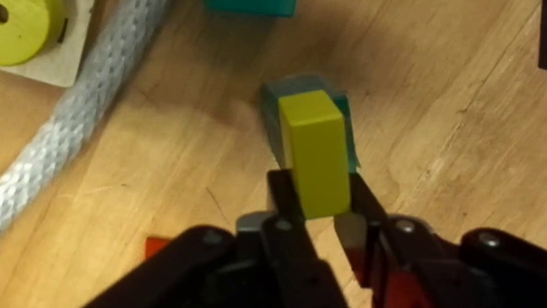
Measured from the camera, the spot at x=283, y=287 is 9.7 centimetres away.
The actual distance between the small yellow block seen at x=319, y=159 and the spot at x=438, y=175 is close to 12.8 centimetres.
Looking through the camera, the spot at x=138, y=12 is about 18.6 centimetres away.
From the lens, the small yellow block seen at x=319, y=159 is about 15.2 centimetres away.
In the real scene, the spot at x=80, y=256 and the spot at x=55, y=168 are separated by 5.5 centimetres, point to point.
